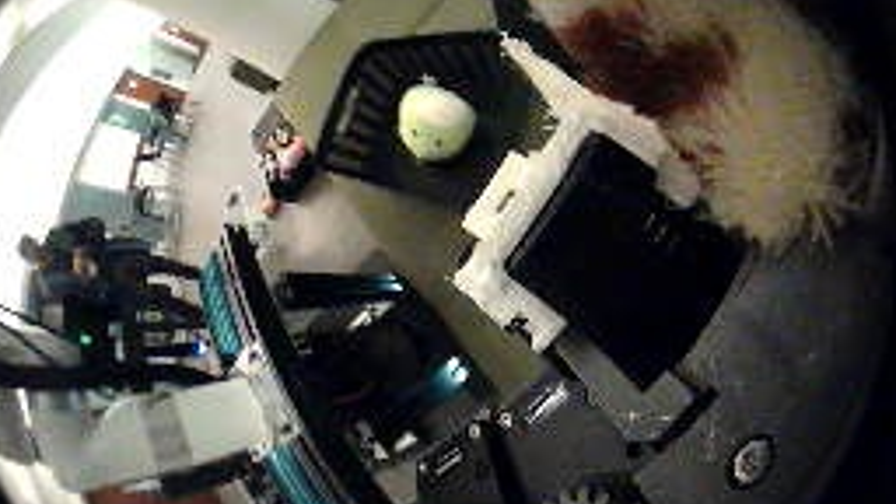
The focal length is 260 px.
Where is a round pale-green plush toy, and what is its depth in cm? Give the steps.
Location: (439, 120)
Edges: (410, 153), (454, 94)
Size in pixels = √((454 - 410)² + (153 - 94)²) = 74 px
True size ≈ 12.7 cm
Depth = focal length × true size / size in pixels = 260 × 12.7 / 74 = 44.6 cm
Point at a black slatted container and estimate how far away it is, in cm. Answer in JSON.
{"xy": [348, 152], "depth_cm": 57.8}
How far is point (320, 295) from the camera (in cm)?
42.7
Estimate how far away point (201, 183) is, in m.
2.759
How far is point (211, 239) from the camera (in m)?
2.264
